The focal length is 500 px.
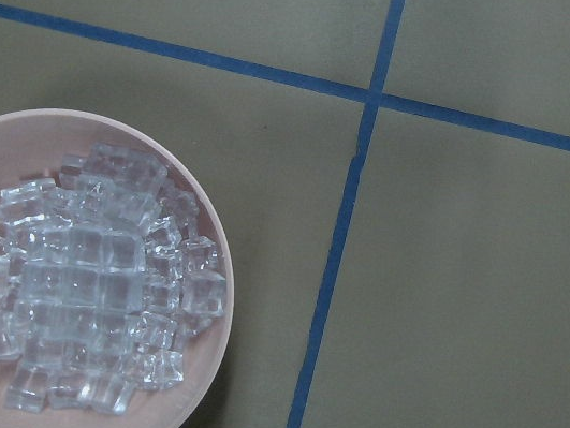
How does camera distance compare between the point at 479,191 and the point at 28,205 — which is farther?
the point at 479,191

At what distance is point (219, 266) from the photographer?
1.018 ft

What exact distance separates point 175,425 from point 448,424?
0.201 metres

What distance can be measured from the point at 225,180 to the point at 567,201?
0.820ft

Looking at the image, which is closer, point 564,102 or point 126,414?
point 126,414

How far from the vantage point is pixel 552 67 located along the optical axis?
13.85 inches

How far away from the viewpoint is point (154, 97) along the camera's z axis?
369mm

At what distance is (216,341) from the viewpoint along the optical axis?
11.62 inches

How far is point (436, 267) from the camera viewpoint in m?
0.360

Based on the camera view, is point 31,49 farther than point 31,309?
Yes

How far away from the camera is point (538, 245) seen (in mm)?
356

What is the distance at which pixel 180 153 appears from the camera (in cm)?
36.8

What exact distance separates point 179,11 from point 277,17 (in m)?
0.073

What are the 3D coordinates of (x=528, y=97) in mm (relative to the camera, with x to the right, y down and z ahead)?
(178, -85, 353)

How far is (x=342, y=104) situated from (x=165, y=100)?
0.429ft

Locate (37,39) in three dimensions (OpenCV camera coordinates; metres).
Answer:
(-0.185, -0.130, 0.372)

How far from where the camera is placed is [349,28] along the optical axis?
36.0 centimetres

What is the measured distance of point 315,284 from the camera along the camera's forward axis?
0.365 m

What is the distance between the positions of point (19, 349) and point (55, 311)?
0.033m

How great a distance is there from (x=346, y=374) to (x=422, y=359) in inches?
2.23

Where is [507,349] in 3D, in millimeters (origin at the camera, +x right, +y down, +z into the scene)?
(162, 98, 358)
